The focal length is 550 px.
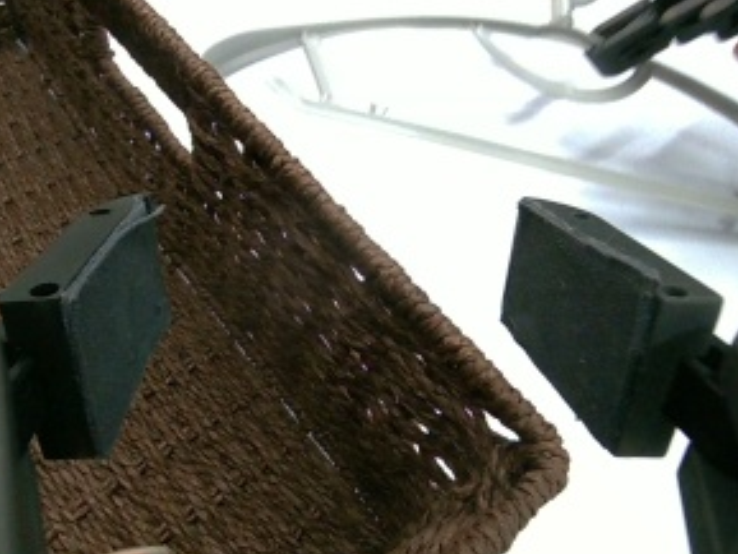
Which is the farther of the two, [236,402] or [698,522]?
[236,402]

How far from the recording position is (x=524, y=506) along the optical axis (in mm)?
112

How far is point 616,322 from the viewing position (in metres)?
0.088

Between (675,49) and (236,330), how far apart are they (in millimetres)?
437

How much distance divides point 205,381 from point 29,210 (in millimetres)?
127

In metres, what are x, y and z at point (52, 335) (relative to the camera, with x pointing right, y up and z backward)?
(-0.043, -0.008, -0.071)

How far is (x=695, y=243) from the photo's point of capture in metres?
0.356

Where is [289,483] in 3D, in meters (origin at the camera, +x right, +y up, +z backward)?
(-0.031, -0.082, -0.214)

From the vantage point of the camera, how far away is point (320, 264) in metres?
0.161

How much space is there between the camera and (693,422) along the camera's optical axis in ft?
0.266

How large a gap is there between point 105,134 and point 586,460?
27.6 centimetres

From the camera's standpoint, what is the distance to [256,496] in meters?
0.209

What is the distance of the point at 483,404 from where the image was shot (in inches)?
5.15

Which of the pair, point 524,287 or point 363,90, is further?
point 363,90

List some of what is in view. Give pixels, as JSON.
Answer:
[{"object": "hanger", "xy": [427, 29]}]

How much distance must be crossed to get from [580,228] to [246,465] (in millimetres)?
164

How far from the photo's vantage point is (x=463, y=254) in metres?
0.308

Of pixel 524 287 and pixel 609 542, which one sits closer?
pixel 524 287
